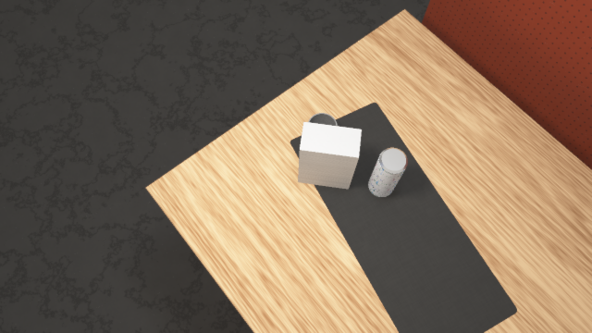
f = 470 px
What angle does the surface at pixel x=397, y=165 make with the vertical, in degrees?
89

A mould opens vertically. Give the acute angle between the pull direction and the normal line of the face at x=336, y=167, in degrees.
90

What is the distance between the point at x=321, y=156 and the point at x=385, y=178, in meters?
0.130

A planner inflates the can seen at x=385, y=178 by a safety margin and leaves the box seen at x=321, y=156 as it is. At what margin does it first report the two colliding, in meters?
0.040

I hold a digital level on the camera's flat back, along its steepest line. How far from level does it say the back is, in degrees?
24

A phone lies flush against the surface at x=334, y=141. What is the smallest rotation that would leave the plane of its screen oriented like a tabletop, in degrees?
0

